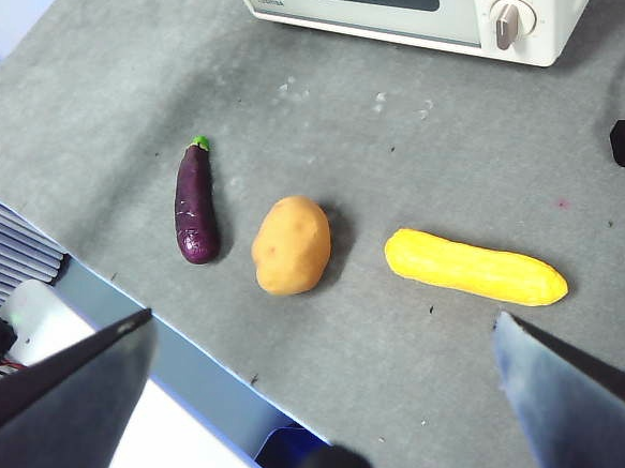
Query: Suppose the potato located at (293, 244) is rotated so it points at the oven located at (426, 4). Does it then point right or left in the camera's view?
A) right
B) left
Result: A
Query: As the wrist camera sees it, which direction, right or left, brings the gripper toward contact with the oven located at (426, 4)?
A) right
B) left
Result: A
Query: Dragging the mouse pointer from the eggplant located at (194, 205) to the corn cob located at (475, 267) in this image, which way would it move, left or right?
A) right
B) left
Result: A
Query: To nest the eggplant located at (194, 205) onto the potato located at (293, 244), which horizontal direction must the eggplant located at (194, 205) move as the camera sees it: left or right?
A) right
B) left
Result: A
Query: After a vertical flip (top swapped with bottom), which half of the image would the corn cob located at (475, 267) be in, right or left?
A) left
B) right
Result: B
